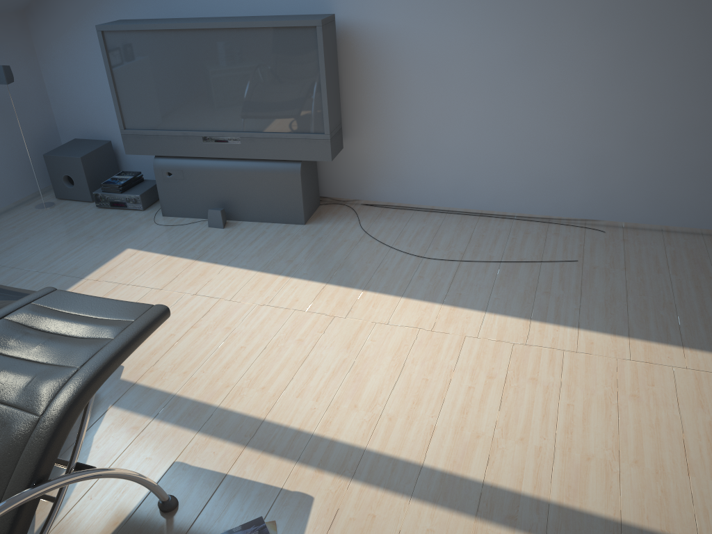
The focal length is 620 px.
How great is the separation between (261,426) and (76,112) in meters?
4.02

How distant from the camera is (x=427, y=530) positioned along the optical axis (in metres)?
2.23

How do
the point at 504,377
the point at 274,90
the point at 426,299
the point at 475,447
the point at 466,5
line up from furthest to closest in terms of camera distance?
the point at 274,90 → the point at 466,5 → the point at 426,299 → the point at 504,377 → the point at 475,447

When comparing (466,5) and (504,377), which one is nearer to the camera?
(504,377)

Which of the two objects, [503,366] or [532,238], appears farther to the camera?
[532,238]

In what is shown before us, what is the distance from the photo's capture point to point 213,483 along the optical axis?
2479 millimetres

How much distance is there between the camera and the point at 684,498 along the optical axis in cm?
230

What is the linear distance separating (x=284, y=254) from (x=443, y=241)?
3.63 feet

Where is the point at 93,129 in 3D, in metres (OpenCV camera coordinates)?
(-2.35, -1.23, 5.53)

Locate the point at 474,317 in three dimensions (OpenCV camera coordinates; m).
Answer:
(0.66, 0.28, 3.44)

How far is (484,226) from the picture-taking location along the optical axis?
4.48 m

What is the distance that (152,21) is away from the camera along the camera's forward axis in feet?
14.4

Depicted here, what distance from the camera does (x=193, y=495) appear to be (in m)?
2.43

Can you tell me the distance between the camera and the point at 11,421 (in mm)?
1903

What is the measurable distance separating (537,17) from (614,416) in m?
2.55

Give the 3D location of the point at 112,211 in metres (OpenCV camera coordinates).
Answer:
(-2.02, -0.46, 5.11)

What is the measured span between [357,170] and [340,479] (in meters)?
2.87

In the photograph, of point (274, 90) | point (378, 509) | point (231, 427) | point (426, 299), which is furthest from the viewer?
point (274, 90)

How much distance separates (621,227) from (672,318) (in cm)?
117

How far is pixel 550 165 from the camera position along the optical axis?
4317 mm

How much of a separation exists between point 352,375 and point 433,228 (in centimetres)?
177

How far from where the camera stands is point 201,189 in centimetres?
476

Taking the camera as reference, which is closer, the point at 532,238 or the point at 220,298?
the point at 220,298
